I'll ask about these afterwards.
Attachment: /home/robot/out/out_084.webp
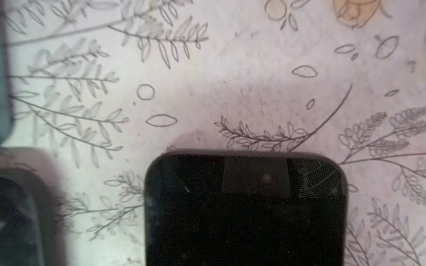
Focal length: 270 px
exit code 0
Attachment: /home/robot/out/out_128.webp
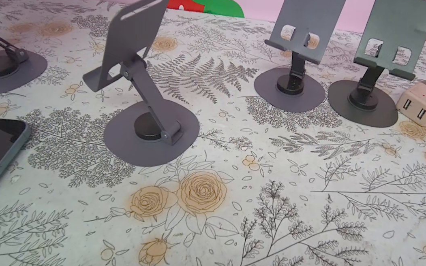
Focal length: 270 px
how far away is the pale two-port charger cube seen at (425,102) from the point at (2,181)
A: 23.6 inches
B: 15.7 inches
B
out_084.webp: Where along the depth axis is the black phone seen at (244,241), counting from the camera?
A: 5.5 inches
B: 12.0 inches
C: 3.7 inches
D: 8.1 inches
C
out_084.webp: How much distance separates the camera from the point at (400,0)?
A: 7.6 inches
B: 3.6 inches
B
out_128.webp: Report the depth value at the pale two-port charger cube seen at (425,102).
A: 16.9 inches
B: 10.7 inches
B
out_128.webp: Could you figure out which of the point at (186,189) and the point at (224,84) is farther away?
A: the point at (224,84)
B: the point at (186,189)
A
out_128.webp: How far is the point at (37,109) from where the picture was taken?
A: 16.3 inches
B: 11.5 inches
B
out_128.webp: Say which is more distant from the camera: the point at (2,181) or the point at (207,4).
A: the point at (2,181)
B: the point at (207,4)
B
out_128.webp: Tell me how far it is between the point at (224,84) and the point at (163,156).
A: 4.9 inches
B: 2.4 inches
A
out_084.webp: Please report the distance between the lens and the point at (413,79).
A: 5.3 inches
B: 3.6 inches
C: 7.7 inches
B
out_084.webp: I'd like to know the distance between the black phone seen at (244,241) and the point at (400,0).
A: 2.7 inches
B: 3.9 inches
B
